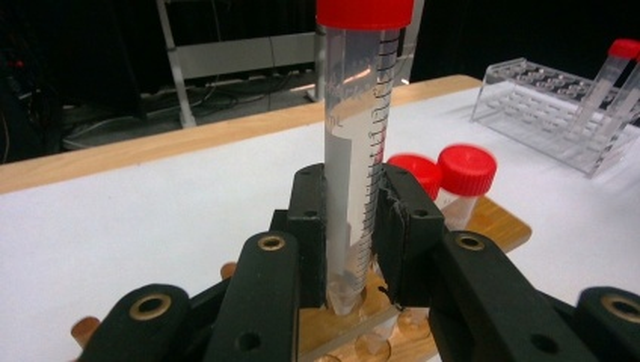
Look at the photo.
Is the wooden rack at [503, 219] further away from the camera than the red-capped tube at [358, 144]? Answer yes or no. Yes.
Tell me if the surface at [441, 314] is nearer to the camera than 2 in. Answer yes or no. No.
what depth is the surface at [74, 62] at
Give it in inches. 58.0 in.
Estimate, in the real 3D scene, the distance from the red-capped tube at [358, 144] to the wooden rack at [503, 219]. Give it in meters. 0.127 m.
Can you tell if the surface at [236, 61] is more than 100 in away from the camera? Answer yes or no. No.
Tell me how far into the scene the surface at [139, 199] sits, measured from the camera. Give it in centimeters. 30.0 cm.
